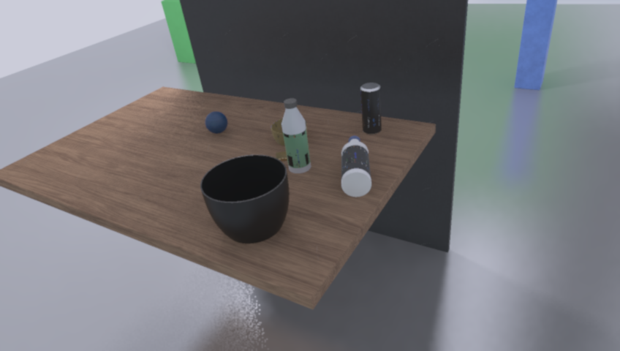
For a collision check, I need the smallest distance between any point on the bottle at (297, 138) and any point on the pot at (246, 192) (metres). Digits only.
0.12
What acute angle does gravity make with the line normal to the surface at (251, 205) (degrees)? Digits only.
90
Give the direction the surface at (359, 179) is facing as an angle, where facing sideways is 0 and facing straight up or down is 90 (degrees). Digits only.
0
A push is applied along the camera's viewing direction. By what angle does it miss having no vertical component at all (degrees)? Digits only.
32
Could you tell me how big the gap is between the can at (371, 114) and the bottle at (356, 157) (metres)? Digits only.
0.09
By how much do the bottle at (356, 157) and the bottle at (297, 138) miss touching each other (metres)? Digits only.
0.08
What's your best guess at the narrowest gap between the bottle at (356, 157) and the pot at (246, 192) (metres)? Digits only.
0.12
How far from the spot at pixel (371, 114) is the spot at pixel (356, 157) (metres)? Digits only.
0.23
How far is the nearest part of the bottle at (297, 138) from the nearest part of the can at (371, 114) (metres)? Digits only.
0.20
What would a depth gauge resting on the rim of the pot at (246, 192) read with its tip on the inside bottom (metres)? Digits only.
0.12
